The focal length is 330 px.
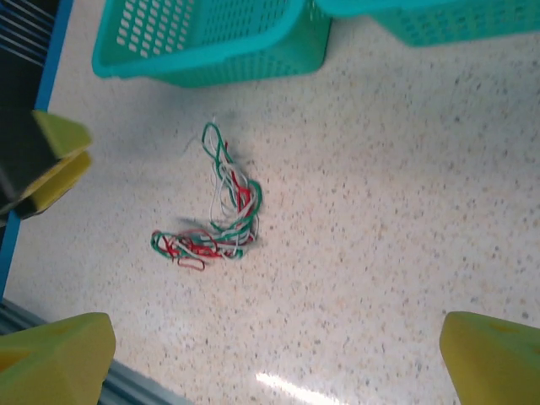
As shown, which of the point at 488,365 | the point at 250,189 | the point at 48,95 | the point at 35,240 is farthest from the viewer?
the point at 48,95

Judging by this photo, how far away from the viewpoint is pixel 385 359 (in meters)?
0.248

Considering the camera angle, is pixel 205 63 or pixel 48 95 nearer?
pixel 205 63

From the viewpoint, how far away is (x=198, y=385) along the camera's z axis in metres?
0.334

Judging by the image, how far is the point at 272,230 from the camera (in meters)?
0.321

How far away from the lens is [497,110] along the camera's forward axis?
238 mm

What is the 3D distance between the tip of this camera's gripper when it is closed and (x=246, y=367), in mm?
247

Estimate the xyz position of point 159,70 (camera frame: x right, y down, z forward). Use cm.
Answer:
(-10.0, -12.1, 29.2)

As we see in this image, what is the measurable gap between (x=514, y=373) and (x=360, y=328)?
206 millimetres

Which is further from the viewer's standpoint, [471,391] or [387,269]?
[387,269]

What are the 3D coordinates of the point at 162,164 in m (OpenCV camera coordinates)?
(-0.140, -0.053, 0.426)

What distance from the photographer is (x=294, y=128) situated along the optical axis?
1.077 feet

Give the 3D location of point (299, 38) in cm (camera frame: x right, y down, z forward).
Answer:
(2.3, -13.3, 26.1)

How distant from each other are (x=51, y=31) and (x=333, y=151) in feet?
2.495

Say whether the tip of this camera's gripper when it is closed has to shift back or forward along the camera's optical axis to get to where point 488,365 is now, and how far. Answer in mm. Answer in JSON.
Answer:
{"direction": "back", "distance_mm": 19}

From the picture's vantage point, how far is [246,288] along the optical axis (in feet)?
1.064

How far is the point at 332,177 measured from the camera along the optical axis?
0.977 feet

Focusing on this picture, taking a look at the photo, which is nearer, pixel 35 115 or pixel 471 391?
pixel 471 391

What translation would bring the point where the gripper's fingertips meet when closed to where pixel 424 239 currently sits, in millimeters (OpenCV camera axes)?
(115, -9, 155)

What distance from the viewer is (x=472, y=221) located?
0.234 meters

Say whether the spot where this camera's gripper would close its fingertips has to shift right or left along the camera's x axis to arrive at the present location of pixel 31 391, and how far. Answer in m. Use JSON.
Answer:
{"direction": "left", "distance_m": 0.049}

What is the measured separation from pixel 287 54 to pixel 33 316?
567 mm

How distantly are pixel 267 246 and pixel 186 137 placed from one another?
18.5 cm

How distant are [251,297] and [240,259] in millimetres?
39

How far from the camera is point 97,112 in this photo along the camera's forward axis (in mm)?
539

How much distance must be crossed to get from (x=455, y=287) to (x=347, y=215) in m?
0.097

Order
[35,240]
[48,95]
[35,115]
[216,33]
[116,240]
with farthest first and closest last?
[48,95] > [35,240] > [116,240] > [216,33] > [35,115]
